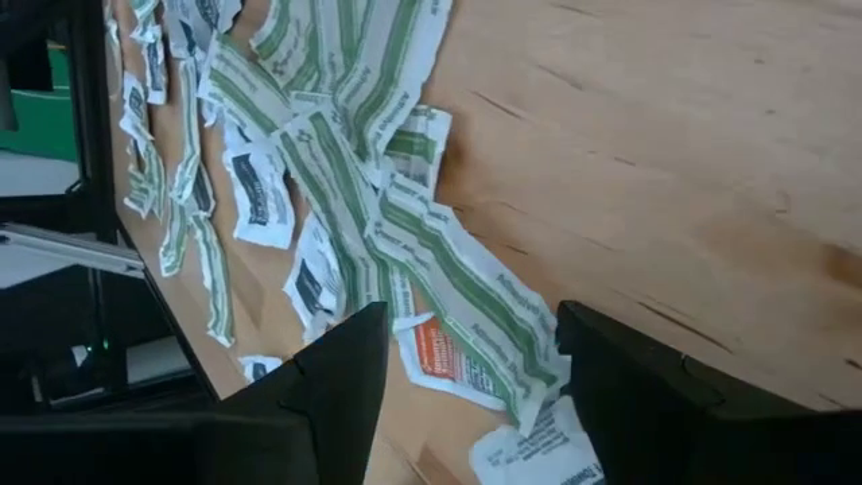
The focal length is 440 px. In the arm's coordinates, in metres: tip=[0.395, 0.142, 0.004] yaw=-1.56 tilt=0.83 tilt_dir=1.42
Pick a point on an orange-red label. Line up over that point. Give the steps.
Orange-red label: at (442, 353)
Going straight down, the gripper lands at: (506, 306)
Offset right in the image ≈ -0.023 m
Offset up in the image ≈ -0.023 m
Image right, in the arm's axes = (cos(yaw), sin(yaw)) = (cos(-1.56), sin(-1.56)) = (0.011, -1.000)
Image up, in the arm's axes = (-sin(yaw), cos(yaw)) = (1.000, 0.011)
Move = offset right · image right + offset up · image up = -0.023 · (0.011, -1.000) + (-0.023) · (1.000, 0.011) = (-0.023, 0.023) m
Goal = tip + move = (0.395, 0.142) + (-0.023, 0.023) = (0.372, 0.165) m
Length of the move = √((-0.023)² + 0.023²) = 0.033 m
Lined up before moving (within 0.02 m)? 0.033 ≥ 0.02, so no
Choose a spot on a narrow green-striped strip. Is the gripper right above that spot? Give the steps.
Narrow green-striped strip: at (451, 275)
Going straight down, the gripper lands at: (506, 306)
Offset right in the image ≈ -0.019 m
Offset up in the image ≈ 0.004 m
Image right, in the arm's axes = (cos(yaw), sin(yaw)) = (cos(-1.56), sin(-1.56)) = (0.011, -1.000)
Image up, in the arm's axes = (-sin(yaw), cos(yaw)) = (1.000, 0.011)
Move = offset right · image right + offset up · image up = -0.019 · (0.011, -1.000) + 0.004 · (1.000, 0.011) = (0.004, 0.019) m
Goal = tip + move = (0.395, 0.142) + (0.004, 0.019) = (0.399, 0.161) m
Length of the move = √(0.004² + 0.019²) = 0.019 m
Lined up (within 0.02 m)? 0.019 < 0.02, so yes
